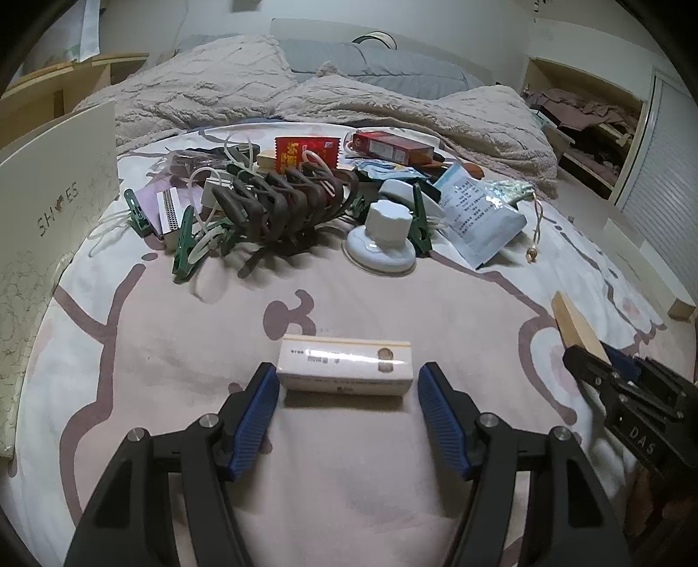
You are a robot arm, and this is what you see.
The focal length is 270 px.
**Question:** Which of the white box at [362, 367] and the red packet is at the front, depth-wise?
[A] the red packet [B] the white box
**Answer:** B

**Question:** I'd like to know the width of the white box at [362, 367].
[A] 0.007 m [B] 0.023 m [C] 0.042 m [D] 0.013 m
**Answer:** B

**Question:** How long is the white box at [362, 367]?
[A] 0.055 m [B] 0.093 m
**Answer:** A

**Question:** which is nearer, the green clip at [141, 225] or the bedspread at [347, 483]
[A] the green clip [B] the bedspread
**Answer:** B

